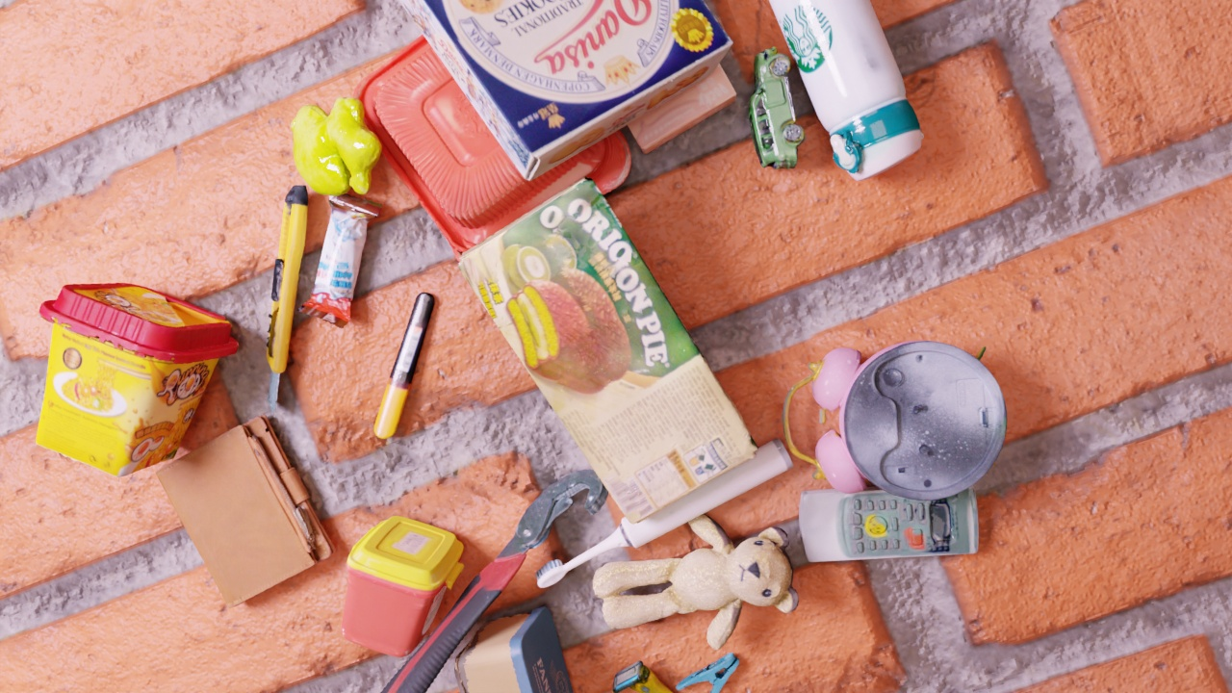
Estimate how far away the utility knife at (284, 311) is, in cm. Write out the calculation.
Opposite edges: (299, 184), (268, 402)
Actual size across the view ≈ 17.9 cm
Size in the image = √((299 - 268)² + (402 - 184)²) = 220 px
Focal length ≈ 880 px
Distance = focal length · actual size / size in the image = 880 · 17.9 / 220 = 71.6 cm
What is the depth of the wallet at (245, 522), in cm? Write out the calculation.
Opposite edges: (209, 441), (285, 580)
Actual size across the view ≈ 13.0 cm
Size in the image = √((285 - 209)² + (580 - 441)²) = 158 px
Distance = focal length · actual size / size in the image = 880 · 13.0 / 158 = 72.4 cm
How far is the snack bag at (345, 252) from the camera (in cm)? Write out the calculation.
Opposite edges: (357, 196), (323, 319)
Actual size across the view ≈ 10.3 cm
Size in the image = √((357 - 323)² + (319 - 196)²) = 128 px
Distance = focal length · actual size / size in the image = 880 · 10.3 / 128 = 70.8 cm
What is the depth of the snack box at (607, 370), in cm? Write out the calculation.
Opposite edges: (522, 217), (692, 490)
Actual size across the view ≈ 24.0 cm
Size in the image = √((692 - 522)² + (490 - 217)²) = 322 px
Distance = focal length · actual size / size in the image = 880 · 24.0 / 322 = 65.6 cm
